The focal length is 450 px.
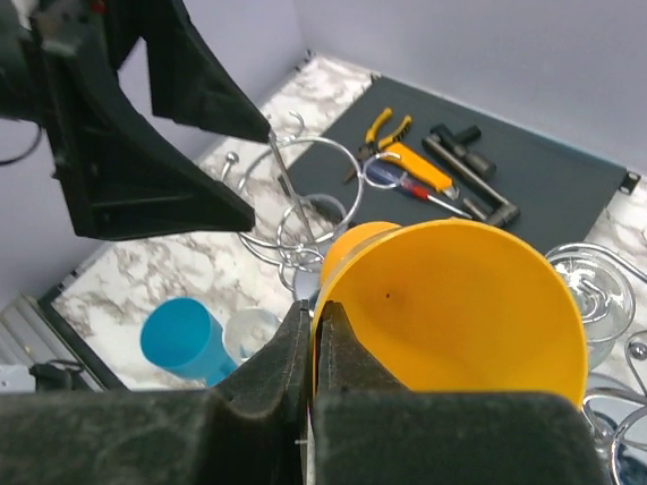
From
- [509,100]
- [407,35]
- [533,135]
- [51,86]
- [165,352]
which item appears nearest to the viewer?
[51,86]

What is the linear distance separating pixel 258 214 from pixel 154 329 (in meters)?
0.309

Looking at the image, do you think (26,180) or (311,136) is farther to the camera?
(311,136)

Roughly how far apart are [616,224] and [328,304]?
64.4cm

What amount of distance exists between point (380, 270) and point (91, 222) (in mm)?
140

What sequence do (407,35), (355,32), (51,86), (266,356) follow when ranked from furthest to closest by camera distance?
(355,32) → (407,35) → (51,86) → (266,356)

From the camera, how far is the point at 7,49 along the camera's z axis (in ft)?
0.656

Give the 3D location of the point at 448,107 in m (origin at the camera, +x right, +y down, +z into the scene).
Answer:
(0.211, -0.229, 0.747)

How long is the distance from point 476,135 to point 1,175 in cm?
71.5

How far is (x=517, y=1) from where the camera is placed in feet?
2.005

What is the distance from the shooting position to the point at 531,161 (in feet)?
2.154

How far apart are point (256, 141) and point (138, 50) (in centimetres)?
54.6

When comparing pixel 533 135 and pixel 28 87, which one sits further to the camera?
pixel 533 135

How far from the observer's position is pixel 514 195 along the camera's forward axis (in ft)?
2.071

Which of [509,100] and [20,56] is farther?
[509,100]

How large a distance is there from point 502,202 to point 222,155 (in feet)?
1.705

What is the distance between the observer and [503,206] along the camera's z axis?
59.9 centimetres

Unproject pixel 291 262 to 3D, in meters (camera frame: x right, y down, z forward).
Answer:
(-0.049, 0.031, 0.695)

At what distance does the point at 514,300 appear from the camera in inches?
6.01

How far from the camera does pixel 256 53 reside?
0.910m

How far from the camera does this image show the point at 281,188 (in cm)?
78.6

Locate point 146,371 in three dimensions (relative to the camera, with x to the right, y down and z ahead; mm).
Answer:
(-259, 189, 652)

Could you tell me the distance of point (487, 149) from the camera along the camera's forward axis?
685mm
